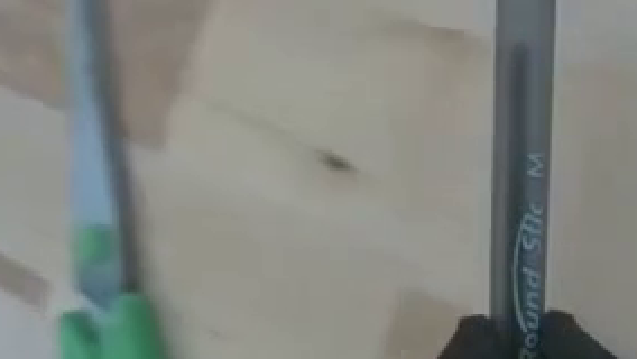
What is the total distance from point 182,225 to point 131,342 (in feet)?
0.097

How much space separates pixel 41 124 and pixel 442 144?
0.122 m

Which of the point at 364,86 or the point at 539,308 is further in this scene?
the point at 364,86

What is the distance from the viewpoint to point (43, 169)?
0.214 metres

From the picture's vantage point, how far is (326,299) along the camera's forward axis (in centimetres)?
15.8

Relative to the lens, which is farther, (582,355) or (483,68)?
(483,68)

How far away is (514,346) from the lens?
9.1cm

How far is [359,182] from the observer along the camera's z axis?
157 millimetres

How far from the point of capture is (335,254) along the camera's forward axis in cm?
15.8

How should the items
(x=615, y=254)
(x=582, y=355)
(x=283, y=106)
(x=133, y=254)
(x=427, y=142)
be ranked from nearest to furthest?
(x=582, y=355) < (x=615, y=254) < (x=427, y=142) < (x=283, y=106) < (x=133, y=254)

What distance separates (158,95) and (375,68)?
0.062 m

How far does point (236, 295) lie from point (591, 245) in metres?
0.083

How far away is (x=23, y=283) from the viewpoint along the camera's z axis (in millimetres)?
214

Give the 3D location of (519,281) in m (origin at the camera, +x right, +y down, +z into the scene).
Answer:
(0.027, 0.013, 0.094)

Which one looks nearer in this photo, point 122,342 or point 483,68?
point 483,68

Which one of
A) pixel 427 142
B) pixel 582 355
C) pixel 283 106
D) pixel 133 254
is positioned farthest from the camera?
pixel 133 254

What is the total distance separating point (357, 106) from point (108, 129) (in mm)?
74

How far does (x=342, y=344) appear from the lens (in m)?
0.155

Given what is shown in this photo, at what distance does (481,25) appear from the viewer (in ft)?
0.476

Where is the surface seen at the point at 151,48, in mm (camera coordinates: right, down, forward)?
(-41, -33, 196)

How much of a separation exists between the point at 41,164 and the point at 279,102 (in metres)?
0.080

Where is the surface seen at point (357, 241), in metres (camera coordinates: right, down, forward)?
(0.009, 0.013, 0.155)

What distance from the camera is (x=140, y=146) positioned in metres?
0.194
